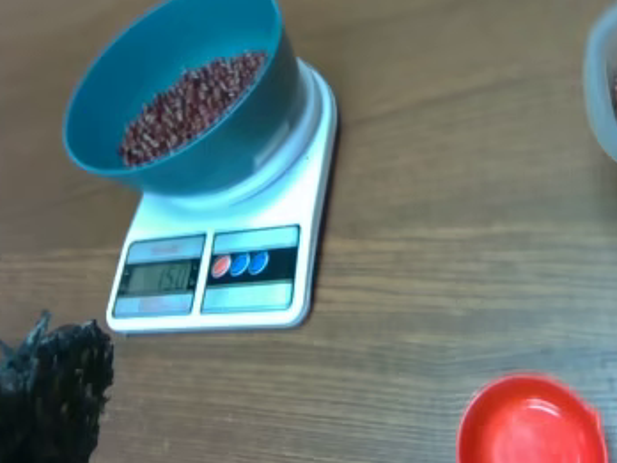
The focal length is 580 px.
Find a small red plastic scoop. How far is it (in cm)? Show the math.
Position in the image: (531, 426)
Edge pixels: (461, 421), (600, 421)
Size in pixels = 600 - 461 = 139 px
Actual size ≈ 6.0 cm
Depth = focal length · actual size / size in pixels = 580 · 6.0 / 139 = 25.0 cm
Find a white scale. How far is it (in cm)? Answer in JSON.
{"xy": [218, 247], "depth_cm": 38.6}
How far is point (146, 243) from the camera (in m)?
0.411
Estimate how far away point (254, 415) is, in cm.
33.0
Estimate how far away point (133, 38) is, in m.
0.434
